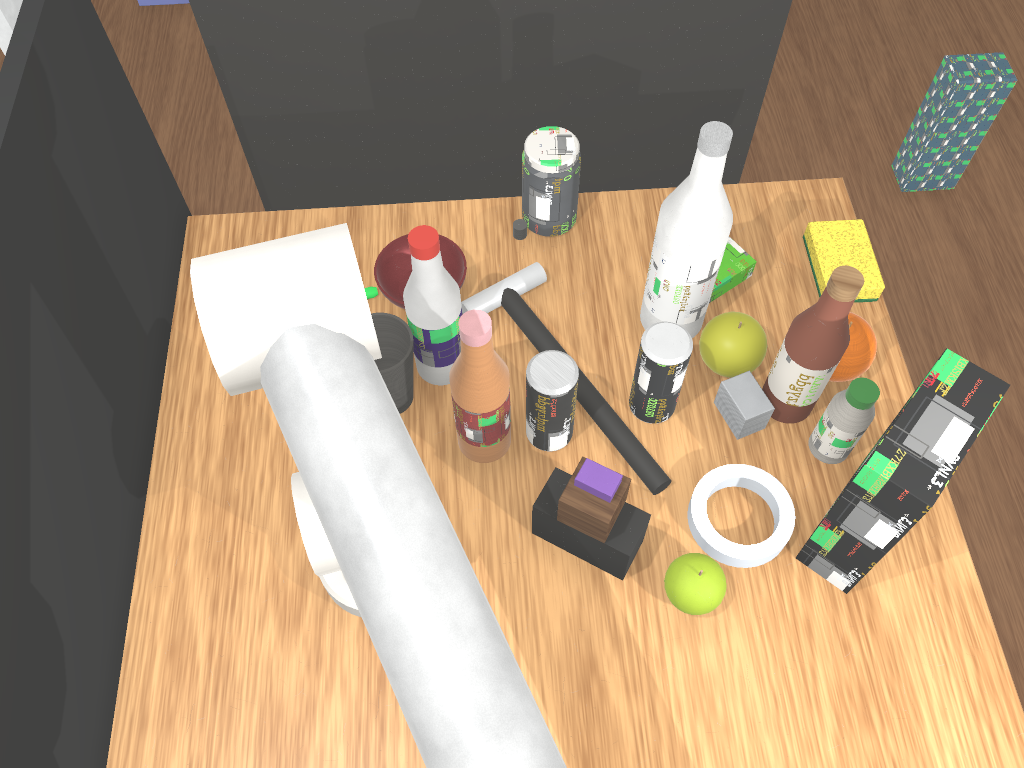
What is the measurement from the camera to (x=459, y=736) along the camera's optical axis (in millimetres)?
507

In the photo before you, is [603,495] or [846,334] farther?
[846,334]

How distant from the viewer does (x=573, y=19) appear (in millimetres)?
1400

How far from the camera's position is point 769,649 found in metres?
0.904

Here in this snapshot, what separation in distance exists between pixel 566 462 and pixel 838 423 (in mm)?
289

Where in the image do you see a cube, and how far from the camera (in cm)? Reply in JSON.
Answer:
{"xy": [590, 508], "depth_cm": 84.8}

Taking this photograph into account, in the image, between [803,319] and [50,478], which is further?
[803,319]

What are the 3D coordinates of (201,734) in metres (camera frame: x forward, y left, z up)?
(0.869, 0.296, -0.334)

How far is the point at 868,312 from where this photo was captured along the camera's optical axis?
1108mm

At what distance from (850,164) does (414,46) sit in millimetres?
1535

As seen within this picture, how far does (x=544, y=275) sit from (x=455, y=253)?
0.113 metres

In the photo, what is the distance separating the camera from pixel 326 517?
55.8 cm

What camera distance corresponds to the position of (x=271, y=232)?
3.879 ft

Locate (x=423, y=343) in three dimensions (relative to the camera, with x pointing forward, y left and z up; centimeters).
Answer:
(99.0, 9.6, 4.4)

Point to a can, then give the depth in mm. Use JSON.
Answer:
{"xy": [660, 371], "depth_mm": 933}

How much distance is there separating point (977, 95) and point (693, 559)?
5.883 ft

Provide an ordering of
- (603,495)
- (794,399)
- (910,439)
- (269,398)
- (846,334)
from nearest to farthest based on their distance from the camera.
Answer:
(269,398), (910,439), (603,495), (846,334), (794,399)

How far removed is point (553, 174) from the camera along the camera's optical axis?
1.075 metres

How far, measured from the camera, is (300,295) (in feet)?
1.892
